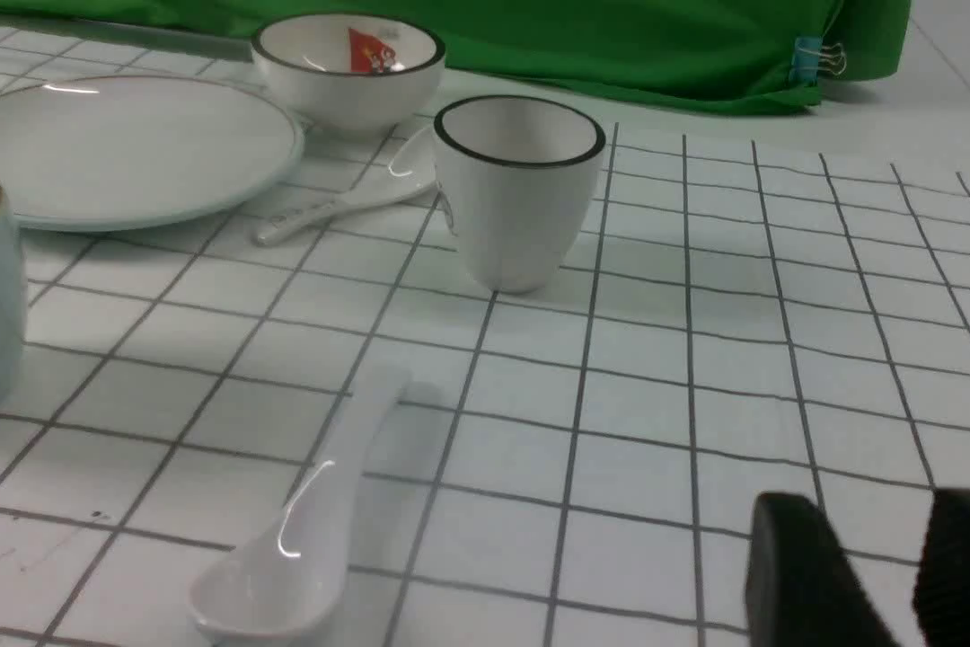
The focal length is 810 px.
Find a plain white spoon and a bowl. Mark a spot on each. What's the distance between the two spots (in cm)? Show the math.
Plain white spoon: pixel (266, 594), depth ≈ 24.9 cm
Bowl: pixel (357, 88), depth ≈ 47.9 cm
Difference in the image plane ≈ 22.7 cm
Depth difference = 47.9 - 24.9 = 23.0 cm
Straight-line distance = sqrt(difference in the image plane^2 + depth difference^2) = sqrt(22.7^2 + 23.0^2) = 32.3 cm
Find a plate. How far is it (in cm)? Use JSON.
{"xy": [126, 151], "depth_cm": 46.2}
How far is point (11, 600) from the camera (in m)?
0.246
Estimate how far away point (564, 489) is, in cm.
30.6
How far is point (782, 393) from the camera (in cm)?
36.7
